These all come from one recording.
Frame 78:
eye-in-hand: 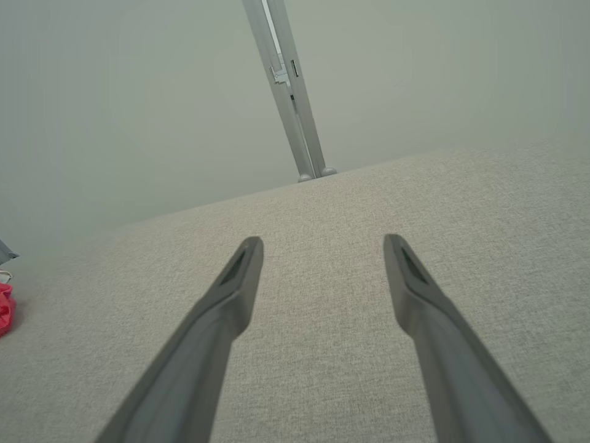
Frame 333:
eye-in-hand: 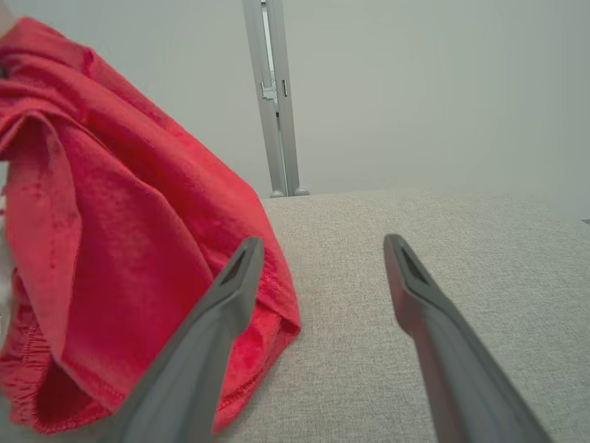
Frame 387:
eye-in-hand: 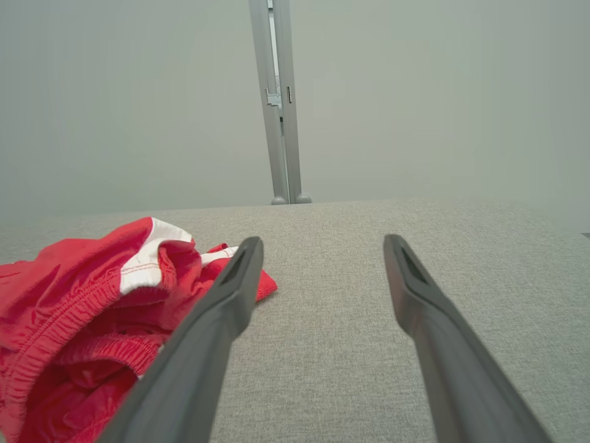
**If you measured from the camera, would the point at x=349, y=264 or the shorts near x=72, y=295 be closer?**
shorts near x=72, y=295

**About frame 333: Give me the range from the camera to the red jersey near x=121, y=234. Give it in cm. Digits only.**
16.8

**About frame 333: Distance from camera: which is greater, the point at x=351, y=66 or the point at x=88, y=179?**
point at x=351, y=66

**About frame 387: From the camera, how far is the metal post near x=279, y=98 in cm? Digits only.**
69.4

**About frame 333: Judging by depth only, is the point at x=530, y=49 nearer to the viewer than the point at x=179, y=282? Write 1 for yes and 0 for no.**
0

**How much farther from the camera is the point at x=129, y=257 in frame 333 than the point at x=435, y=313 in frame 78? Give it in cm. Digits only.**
9.9

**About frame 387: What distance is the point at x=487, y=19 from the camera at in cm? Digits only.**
59.4

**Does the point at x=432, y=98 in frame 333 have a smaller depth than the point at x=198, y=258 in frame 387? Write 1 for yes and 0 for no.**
0

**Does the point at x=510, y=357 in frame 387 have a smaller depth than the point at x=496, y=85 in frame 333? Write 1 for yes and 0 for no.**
1

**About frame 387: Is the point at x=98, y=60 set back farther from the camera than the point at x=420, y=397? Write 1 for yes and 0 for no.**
1

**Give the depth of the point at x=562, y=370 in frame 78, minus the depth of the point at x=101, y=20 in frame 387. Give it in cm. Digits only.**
-45.7

